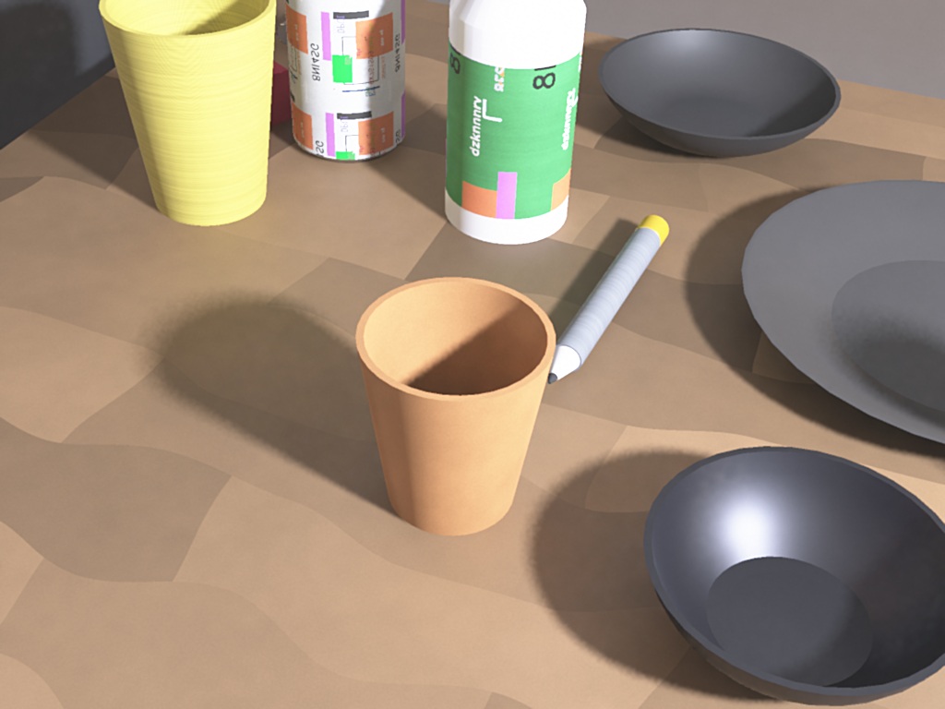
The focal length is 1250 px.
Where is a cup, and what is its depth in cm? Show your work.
Pixel: (450, 437)
Opposite edges: (405, 521), (472, 279)
Size in the image = √((472 − 405)² + (521 − 279)²) = 251 px
Physical size ≈ 10.0 cm
Distance = focal length × physical size / size in the image = 1250 × 10.0 / 251 = 49.8 cm
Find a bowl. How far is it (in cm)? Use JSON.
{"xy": [801, 574], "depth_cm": 48.4}
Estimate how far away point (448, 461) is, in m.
0.46
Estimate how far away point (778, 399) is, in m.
0.57
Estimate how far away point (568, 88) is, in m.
0.62
